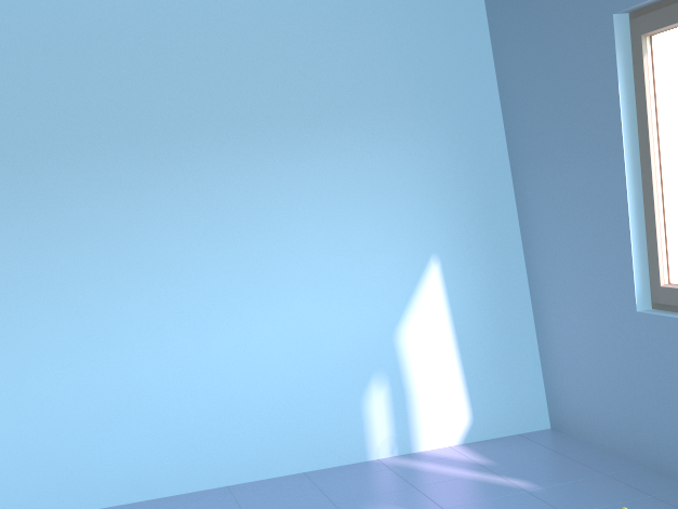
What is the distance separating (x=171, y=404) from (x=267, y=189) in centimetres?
117

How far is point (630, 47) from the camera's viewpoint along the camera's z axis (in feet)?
13.5

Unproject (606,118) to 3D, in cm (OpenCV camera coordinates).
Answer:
(117, -59, 422)

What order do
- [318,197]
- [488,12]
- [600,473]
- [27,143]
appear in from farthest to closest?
[488,12] → [318,197] → [27,143] → [600,473]

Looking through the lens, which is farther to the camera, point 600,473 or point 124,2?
point 124,2

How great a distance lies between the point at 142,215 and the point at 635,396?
8.04 feet

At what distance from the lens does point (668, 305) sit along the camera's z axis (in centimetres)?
406

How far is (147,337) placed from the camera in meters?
4.60

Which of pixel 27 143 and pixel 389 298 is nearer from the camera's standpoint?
pixel 27 143

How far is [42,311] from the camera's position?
4493 mm

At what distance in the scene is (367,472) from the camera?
4657mm

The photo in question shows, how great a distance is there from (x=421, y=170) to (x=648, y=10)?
1467 mm

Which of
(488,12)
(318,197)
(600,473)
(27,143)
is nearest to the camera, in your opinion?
(600,473)

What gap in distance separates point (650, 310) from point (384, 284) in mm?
1370

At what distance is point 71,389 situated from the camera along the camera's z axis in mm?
4536

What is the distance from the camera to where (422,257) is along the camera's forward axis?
16.4 feet

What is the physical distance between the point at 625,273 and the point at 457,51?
163cm

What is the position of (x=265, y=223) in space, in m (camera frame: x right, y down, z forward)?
(-0.37, -0.15, 4.81)

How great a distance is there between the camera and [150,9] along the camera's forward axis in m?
4.78

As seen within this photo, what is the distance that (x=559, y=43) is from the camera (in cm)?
453

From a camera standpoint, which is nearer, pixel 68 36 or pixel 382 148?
pixel 68 36

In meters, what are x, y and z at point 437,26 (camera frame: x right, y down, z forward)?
(0.52, -1.20, 5.15)

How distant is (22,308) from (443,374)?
211 centimetres
